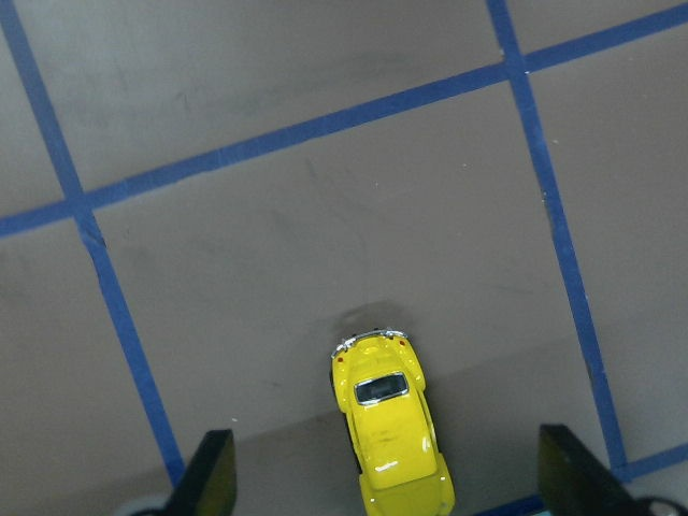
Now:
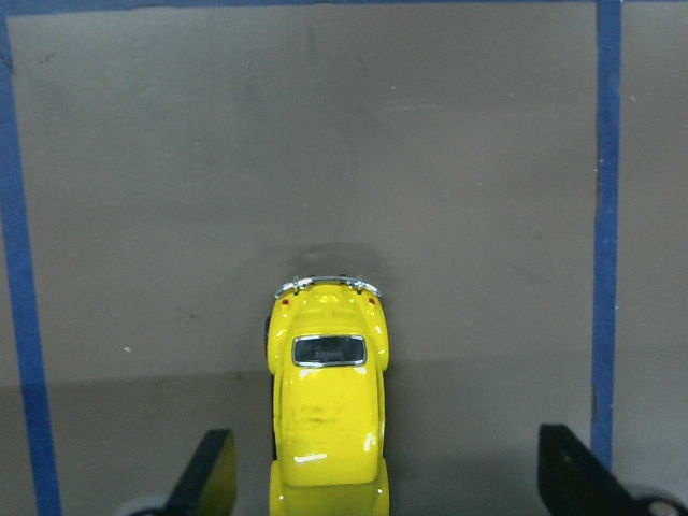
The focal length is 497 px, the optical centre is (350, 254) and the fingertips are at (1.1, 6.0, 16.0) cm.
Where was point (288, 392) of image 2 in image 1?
[360, 425]
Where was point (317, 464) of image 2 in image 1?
[393, 470]
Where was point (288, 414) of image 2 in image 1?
[364, 440]
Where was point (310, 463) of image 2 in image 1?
[387, 470]
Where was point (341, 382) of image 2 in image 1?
[395, 409]
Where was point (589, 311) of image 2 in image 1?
[567, 305]
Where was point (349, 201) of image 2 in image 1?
[367, 272]
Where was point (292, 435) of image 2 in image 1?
[370, 454]
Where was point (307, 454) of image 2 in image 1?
[384, 464]
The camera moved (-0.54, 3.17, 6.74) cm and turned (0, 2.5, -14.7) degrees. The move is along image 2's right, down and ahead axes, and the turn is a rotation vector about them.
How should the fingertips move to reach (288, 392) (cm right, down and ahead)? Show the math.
Same point in image 1: (360, 425)
Lens distortion: small
Without the rotation = (360, 425) rotated by (0, -2.5, 14.7) degrees = (295, 420)
Parallax in y = 420 - 392 = 28 px
Pixels from centre = 420 - 254 = 166 px
Depth = (focal length * move down - pixels from centre * move ahead) / parallax = (497 * 3.17 - 166 * 6.74) / 28 = (1575.49 - 1118.84) / 28 = 456.65 / 28 = 16.3 cm
Right of the camera = (x - centre x) * depth / focal length = (288 - 350) * 16.3 / 497 = -2.0 cm
Down from the camera = (y - centre y) * depth / focal length = (392 - 254) * 16.3 / 497 = 4.5 cm
From the fingertips = (right, down, depth) - fingertips = (-2.0, 4.5, 16.3) - (1.1, 6.0, 16.0) = (-3.1, -1.5, 0.3) cm
Between the fingers? maybe
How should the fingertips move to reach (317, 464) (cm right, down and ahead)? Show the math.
Same point in image 1: (393, 470)
Lens distortion: small
Without the rotation = (393, 470) rotated by (0, -2.5, 14.7) degrees = (315, 471)
Parallax in y = 471 - 464 = 7 px, too small to triangulate
Depth ≈ 17.0 cm
Right of the camera = (x - centre x) * depth / focal length = (317 - 350) * 17.0 / 497 = -1.1 cm
Down from the camera = (y - centre y) * depth / focal length = (464 - 254) * 17.0 / 497 = 7.2 cm
From the fingertips = (right, down, depth) - fingertips = (-1.1, 7.2, 17.0) - (1.1, 6.0, 16.0) = (-2.2, 1.2, 1.0) cm
Between the fingers? maybe
